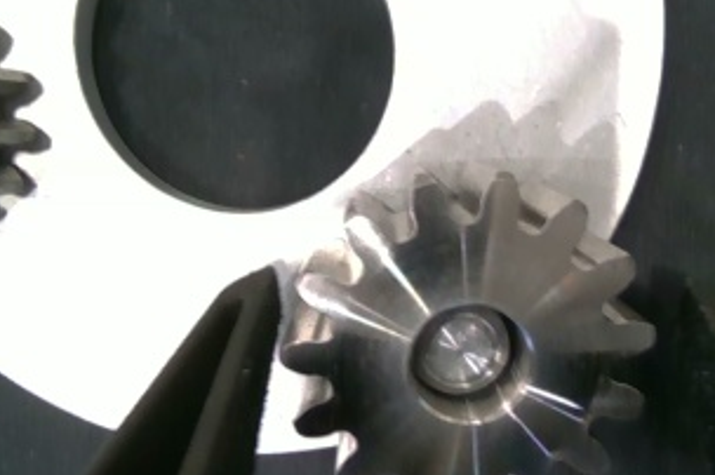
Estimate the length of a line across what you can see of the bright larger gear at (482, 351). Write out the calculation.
Actual size ≈ 4.5 cm
Endpoints: (296, 315), (606, 375)
Size in pixels = √((606 - 296)² + (375 - 315)²) = 316 px
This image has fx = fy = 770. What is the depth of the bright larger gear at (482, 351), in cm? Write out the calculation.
Depth = focal length × actual size / size in pixels = 770 × 4.5 / 316 = 11.0 cm
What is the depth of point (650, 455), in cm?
15.3
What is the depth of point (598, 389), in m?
0.108
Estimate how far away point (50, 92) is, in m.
0.122
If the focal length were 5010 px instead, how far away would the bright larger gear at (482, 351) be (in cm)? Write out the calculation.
Depth = focal length × actual size / size in pixels = 5010 × 4.5 / 316 = 71.3 cm
